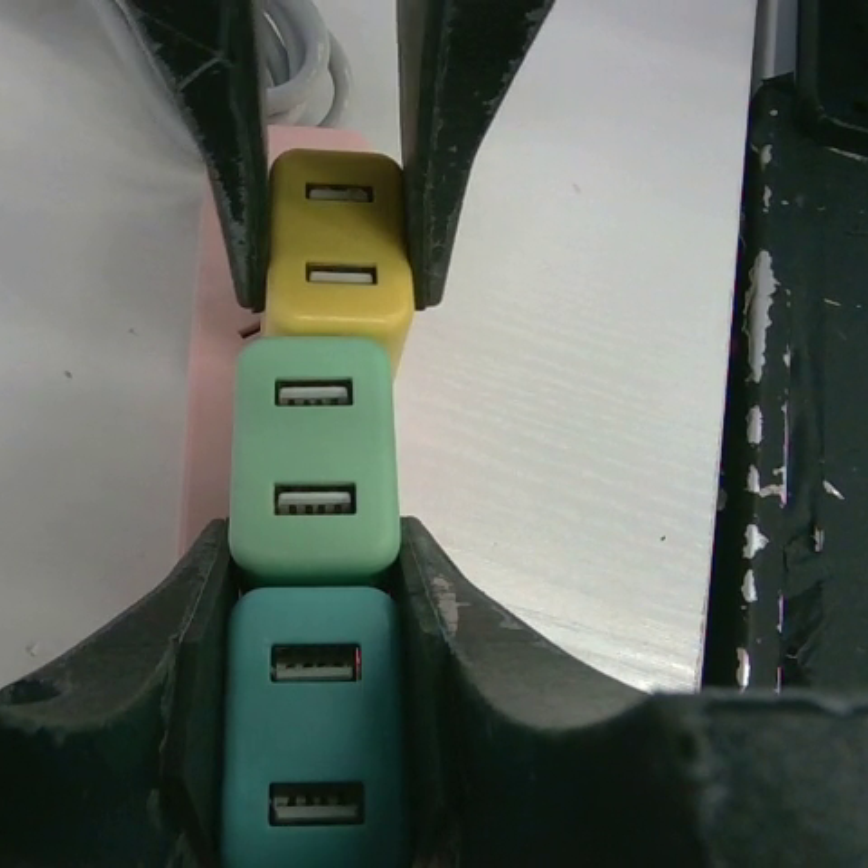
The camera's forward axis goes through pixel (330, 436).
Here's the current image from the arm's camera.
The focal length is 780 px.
Locate the yellow plug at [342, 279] relative to the gripper fingertips. Express the answer as x, y, z in centimeters on the camera axes x right, y down, z forward. (0.4, -4.6, -1.3)
Estimate the pink strip's position minus the fingertip point, component-wise along the camera axes x right, y down, z forward, in centimeters. (-2.8, -5.0, 6.5)
